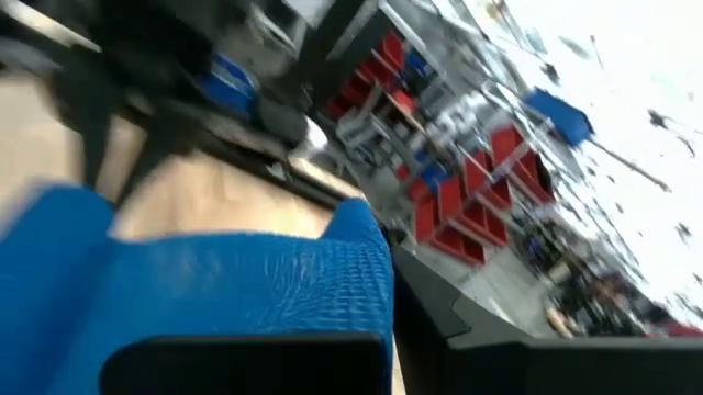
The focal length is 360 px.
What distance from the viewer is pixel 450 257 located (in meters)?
3.577

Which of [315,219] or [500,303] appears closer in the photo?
[315,219]

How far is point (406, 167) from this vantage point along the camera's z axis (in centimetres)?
369.9

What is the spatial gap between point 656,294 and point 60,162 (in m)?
4.809

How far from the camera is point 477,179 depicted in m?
3.096

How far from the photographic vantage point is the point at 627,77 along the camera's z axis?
3441 mm

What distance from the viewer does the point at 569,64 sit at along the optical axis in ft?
12.231

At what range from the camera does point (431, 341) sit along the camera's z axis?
0.064 meters

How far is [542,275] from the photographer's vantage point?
4125 mm

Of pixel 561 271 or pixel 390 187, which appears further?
pixel 561 271

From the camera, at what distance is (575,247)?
13.201ft

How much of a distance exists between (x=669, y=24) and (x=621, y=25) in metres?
0.354

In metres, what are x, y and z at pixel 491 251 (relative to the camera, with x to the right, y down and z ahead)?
(1.442, 0.555, 3.728)

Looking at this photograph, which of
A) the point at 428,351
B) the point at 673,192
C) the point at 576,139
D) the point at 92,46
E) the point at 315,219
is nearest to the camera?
the point at 428,351

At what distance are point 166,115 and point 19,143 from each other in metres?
0.273

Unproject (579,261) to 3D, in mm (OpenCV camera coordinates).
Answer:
(2562, 713, 4016)

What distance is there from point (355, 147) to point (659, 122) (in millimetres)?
2944
